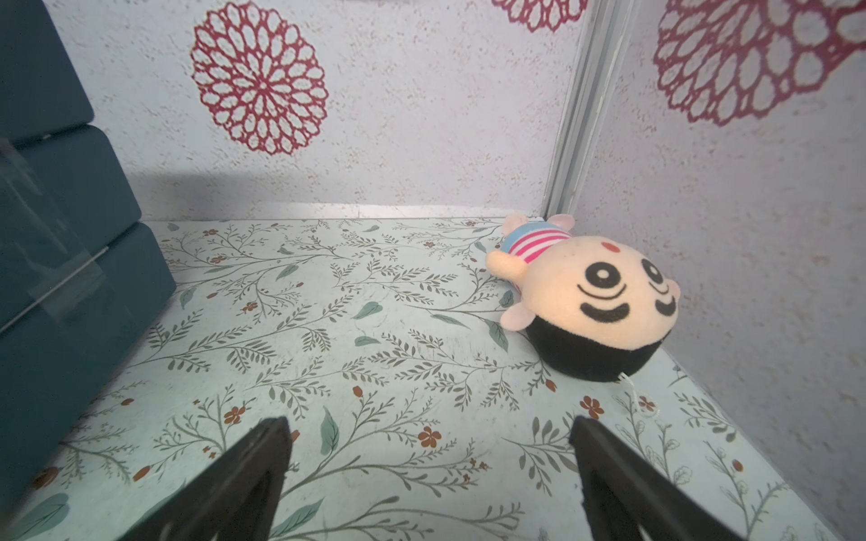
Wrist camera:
lens-to-plush doll distance (cm)	21.4
the plush doll grasp width (cm)	10.7
